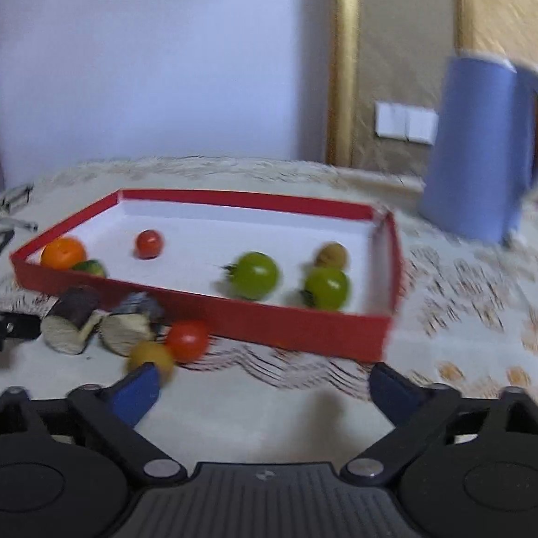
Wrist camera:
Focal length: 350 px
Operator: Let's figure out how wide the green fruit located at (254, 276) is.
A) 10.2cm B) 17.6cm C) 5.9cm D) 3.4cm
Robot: D)
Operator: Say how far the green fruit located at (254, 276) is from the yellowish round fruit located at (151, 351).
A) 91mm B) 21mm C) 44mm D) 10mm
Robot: A)
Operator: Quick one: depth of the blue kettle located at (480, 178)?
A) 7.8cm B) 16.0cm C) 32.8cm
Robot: C)
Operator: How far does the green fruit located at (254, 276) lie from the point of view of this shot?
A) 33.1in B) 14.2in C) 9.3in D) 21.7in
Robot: C)
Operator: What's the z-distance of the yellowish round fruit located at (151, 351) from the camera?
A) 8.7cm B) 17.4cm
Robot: B)
